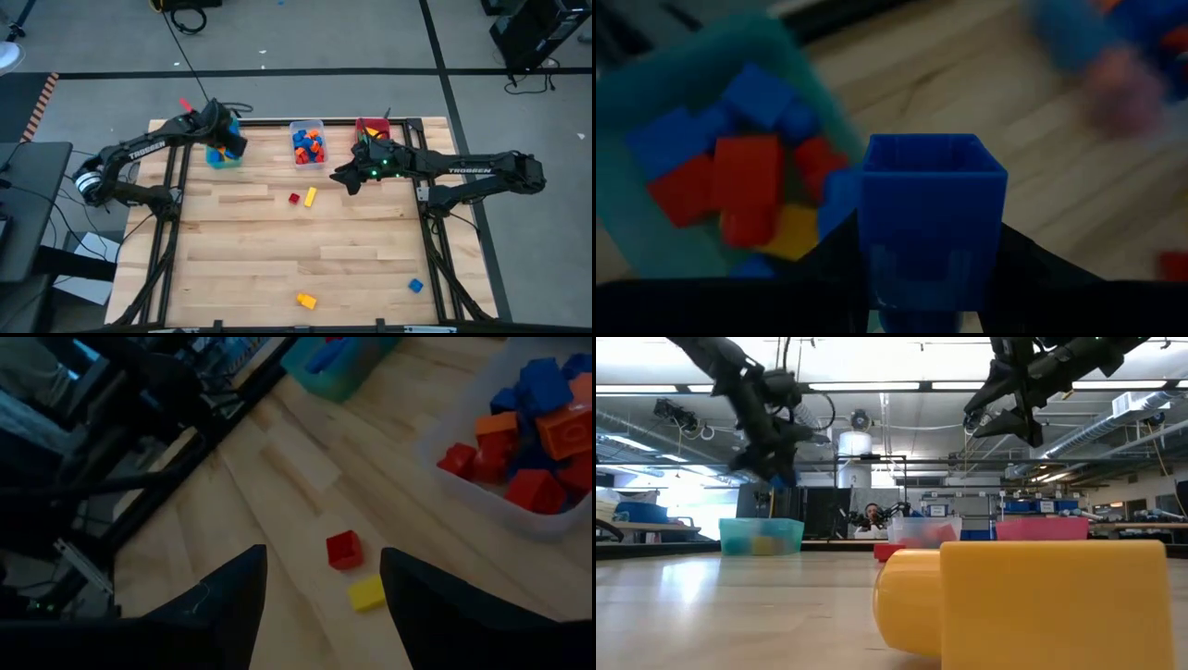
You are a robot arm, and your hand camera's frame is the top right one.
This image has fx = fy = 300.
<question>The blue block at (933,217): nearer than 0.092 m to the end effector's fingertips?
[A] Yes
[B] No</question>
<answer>[A]</answer>
